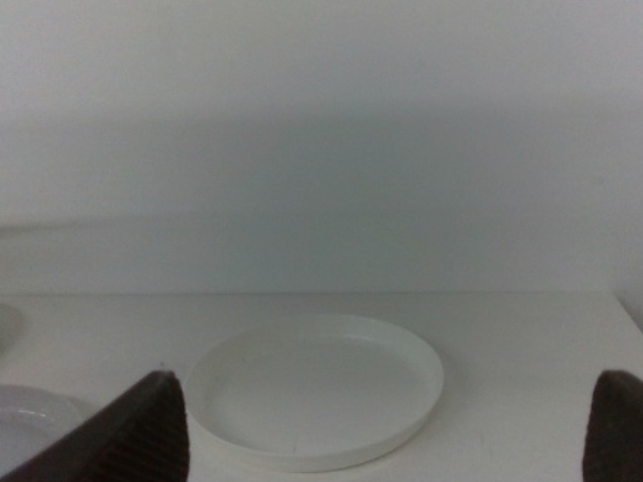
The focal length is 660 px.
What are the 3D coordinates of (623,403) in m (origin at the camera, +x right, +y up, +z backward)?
(0.047, -0.026, -0.103)

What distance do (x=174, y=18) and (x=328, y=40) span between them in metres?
0.135

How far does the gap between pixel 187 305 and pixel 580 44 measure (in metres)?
0.431

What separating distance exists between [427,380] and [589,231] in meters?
0.246

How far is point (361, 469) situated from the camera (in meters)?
0.408

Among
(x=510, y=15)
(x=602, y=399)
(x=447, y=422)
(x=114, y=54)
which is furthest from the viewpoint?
(x=114, y=54)

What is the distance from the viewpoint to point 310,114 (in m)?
0.602

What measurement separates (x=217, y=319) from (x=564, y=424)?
320 mm

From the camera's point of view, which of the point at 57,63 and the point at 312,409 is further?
the point at 57,63

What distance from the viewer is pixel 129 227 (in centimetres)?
65.5

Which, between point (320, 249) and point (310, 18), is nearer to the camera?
point (310, 18)

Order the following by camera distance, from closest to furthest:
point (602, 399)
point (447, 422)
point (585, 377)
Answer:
1. point (602, 399)
2. point (447, 422)
3. point (585, 377)

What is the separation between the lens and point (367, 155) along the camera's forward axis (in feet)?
2.003

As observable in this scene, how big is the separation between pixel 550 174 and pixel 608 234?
0.083m

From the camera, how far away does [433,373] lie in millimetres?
485

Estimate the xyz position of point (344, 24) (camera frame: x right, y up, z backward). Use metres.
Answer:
(0.020, 0.187, -0.573)

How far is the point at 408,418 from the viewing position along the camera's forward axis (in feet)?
1.479

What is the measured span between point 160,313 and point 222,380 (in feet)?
0.513

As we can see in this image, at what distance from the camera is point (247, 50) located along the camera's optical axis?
1.927 ft

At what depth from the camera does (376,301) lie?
639mm

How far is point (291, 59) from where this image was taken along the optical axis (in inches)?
23.09

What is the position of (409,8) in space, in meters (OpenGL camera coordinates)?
(0.075, 0.198, -0.563)

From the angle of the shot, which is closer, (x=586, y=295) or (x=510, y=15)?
(x=510, y=15)
